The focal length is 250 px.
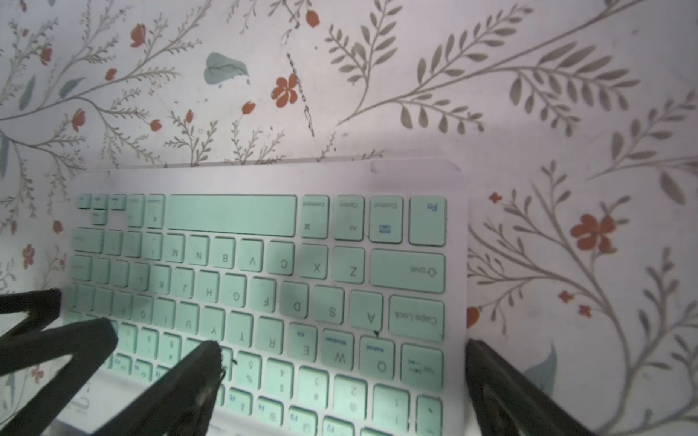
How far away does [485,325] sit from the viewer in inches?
3.94

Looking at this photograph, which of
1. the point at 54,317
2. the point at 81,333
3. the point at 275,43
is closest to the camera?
the point at 81,333

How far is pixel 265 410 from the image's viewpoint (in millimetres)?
117

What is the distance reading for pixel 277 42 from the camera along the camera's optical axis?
0.14 meters

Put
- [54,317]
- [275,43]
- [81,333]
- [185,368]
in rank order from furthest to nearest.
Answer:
1. [54,317]
2. [275,43]
3. [81,333]
4. [185,368]

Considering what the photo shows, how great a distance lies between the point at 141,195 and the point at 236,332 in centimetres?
9.8

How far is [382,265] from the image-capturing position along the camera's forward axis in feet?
0.34

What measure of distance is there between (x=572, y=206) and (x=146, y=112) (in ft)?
0.76

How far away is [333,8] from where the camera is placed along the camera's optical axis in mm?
127

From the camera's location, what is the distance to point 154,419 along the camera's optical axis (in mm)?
63

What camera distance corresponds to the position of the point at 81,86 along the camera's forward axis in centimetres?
18.2

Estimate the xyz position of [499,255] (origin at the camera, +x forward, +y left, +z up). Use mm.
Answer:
(100, -58, -14)

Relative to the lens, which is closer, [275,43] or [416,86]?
[416,86]

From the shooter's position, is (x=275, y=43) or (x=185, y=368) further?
(x=275, y=43)

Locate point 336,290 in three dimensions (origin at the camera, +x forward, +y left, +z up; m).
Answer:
(0.109, 0.005, -0.029)

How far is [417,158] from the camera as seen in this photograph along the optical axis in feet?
0.36

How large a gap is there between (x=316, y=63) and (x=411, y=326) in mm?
124

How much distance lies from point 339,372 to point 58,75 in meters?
0.29

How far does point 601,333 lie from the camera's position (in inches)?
3.55

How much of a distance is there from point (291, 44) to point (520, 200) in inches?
5.10

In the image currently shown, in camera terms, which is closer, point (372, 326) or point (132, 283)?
point (372, 326)

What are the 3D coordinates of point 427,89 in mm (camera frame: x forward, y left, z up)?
(112, -34, 53)

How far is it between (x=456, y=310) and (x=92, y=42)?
291mm
